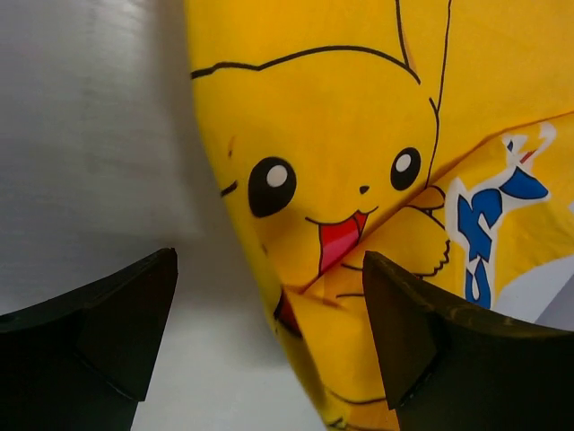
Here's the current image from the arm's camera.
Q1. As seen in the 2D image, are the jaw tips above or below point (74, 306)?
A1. Above

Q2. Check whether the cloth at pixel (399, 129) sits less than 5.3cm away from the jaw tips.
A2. Nope

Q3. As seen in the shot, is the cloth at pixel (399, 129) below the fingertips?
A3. Nope

